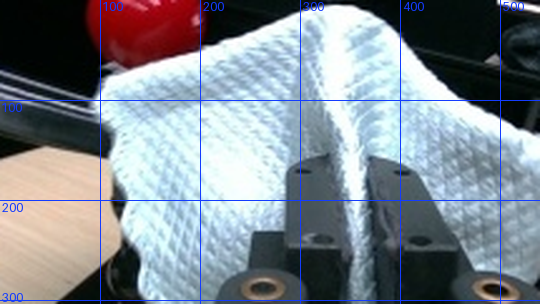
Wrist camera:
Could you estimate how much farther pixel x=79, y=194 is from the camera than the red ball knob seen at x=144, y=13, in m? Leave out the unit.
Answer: 0.430
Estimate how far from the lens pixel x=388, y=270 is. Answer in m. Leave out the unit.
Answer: 0.075
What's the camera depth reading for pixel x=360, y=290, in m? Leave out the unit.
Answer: 0.083
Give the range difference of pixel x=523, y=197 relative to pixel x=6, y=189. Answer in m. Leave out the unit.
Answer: -0.455
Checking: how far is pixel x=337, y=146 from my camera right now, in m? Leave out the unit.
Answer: 0.096
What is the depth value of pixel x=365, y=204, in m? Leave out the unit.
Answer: 0.091
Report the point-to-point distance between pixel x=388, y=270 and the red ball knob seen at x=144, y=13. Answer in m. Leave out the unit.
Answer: 0.096
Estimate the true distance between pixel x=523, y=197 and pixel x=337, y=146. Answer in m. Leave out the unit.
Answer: 0.038
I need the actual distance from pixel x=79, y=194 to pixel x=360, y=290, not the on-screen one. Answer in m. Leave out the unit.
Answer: 0.531
